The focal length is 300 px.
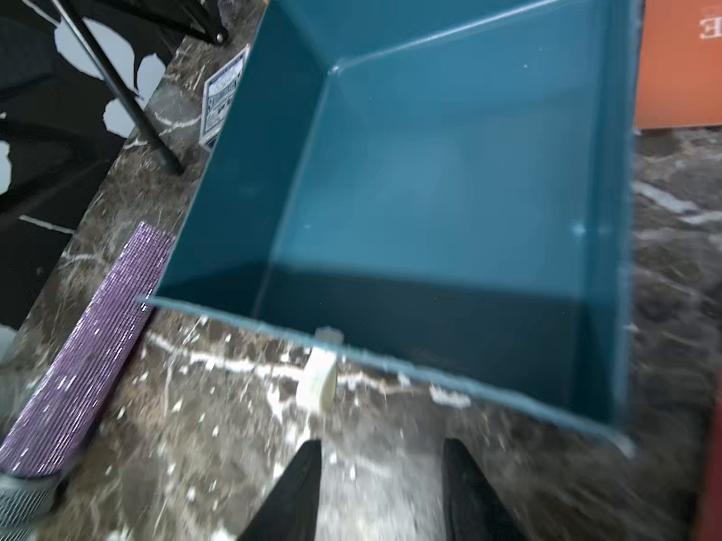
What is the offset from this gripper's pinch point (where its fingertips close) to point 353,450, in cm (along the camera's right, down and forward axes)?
(-0.9, 2.5, 4.7)

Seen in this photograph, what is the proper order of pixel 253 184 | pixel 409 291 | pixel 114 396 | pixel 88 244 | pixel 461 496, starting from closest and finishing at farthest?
1. pixel 461 496
2. pixel 409 291
3. pixel 253 184
4. pixel 114 396
5. pixel 88 244

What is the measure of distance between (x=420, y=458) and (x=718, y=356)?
0.351 ft

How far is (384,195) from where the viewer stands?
176mm

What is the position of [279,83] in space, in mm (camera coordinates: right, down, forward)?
(-52, -112, 202)

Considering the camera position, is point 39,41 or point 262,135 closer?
point 262,135

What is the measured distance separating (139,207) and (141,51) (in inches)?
12.24

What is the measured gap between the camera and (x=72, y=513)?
23.3 cm

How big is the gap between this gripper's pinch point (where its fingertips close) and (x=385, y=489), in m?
0.048

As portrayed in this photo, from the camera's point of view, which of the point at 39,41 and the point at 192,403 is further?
the point at 39,41

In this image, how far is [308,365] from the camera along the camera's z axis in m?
0.156

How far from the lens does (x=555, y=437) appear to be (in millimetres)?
104

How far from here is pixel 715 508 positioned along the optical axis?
0.258 feet

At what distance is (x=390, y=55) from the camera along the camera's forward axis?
0.212 m

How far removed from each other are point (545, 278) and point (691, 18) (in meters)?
0.125

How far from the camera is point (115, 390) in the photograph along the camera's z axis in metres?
0.259

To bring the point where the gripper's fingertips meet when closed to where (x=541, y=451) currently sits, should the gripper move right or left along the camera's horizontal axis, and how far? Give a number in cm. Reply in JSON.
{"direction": "right", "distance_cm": 5.9}

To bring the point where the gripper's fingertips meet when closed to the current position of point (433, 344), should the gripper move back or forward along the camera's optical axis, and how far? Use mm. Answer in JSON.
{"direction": "forward", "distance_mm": 43}

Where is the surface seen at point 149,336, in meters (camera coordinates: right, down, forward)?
(-0.174, 0.051, 0.260)

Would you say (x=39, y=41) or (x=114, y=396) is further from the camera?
(x=39, y=41)

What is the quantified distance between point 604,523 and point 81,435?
12.96 inches

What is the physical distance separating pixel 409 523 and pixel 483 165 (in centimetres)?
15.4

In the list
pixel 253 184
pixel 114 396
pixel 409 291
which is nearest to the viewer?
pixel 409 291

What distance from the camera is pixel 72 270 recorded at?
399 mm

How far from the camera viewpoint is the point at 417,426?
0.129 meters

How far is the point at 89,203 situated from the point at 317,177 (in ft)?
1.401

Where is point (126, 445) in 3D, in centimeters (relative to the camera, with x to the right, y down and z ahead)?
(-16.9, 11.9, 22.8)
